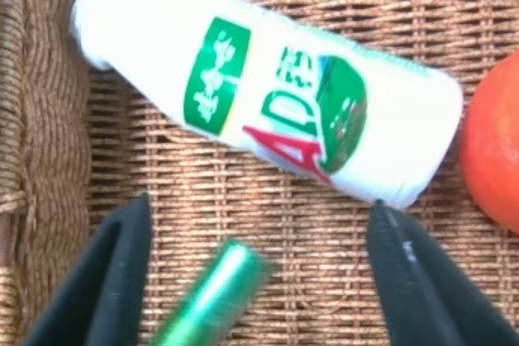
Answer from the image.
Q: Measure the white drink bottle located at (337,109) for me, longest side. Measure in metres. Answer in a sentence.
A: The object referred to as the white drink bottle located at (337,109) is roughly 0.148 metres long.
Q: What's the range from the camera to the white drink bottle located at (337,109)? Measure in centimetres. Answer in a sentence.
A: The white drink bottle located at (337,109) appears at a camera distance of 16.1 centimetres.
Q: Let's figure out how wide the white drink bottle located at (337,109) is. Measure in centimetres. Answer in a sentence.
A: The white drink bottle located at (337,109) has a width of 4.7 centimetres.
